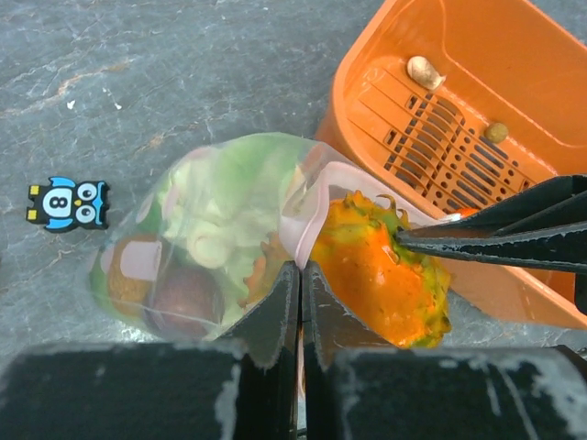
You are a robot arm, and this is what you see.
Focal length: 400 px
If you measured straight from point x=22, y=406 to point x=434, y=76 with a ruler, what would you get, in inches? 21.8 in or so.
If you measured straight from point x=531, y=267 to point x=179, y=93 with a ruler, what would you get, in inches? 17.0 in or so.
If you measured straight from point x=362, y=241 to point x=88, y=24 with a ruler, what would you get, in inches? 18.4 in or so.
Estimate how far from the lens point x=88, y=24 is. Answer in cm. Roughly 46.2 cm.
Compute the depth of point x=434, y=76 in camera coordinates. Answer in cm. Around 50.6 cm.
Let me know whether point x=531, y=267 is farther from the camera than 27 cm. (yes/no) no
